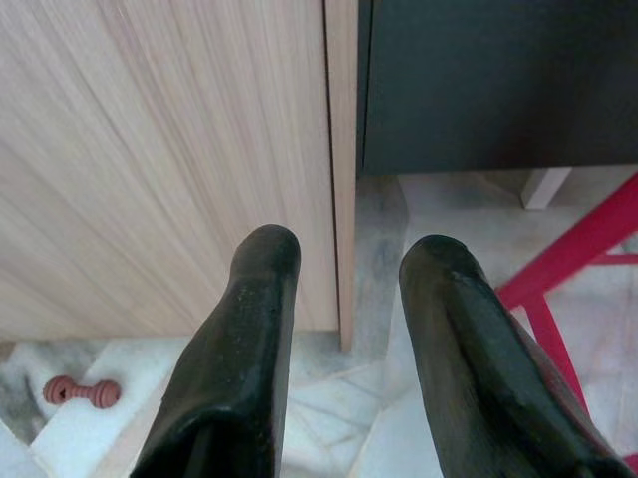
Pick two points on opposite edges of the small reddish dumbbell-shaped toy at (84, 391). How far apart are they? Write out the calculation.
Physical size ≈ 10.7 cm
Edge pixels: (44, 388), (119, 395)
Size in pixels = sqrt((119 - 44)^2 + (395 - 388)^2) = 75 px
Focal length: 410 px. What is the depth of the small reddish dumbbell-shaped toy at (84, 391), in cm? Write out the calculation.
Depth = focal length * physical size / size in pixels = 410 * 10.7 / 75 = 58.5 cm
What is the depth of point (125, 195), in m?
0.305
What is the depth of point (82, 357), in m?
0.640
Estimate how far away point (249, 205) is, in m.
0.315
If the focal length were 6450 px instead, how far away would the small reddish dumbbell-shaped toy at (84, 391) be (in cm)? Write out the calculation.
Depth = focal length * physical size / size in pixels = 6450 * 10.7 / 75 = 920.2 cm
